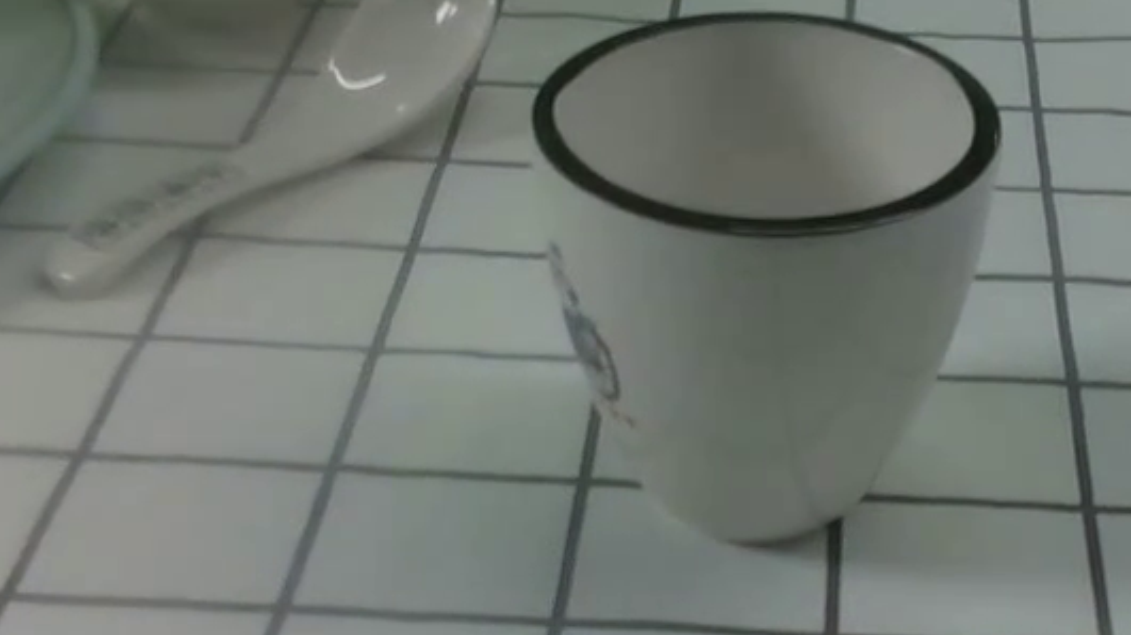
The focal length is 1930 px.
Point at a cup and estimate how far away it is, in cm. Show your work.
Pixel: (772, 143)
Endpoints: (753, 13), (814, 529)
Size in pixels = sqrt((814 - 753)^2 + (529 - 13)^2) = 520 px
Physical size: about 9.3 cm
Depth = focal length * physical size / size in pixels = 1930 * 9.3 / 520 = 34.5 cm
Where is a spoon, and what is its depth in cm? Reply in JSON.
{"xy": [401, 52], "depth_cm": 46.3}
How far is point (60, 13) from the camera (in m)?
0.463
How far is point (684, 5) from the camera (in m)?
0.527
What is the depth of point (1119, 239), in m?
0.434
